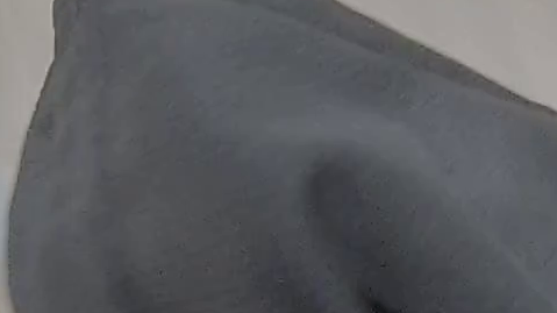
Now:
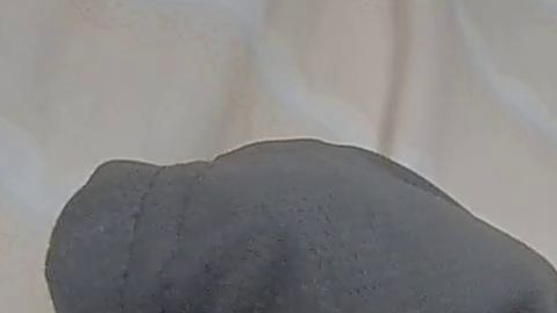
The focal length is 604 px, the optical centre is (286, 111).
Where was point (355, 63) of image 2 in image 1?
out of view
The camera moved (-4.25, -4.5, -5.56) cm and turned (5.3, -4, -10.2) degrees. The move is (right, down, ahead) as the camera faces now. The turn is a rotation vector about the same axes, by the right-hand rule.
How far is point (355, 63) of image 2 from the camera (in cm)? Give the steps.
Same point in image 1: out of view, so can't triangulate
Depth ≈ 20.9 cm
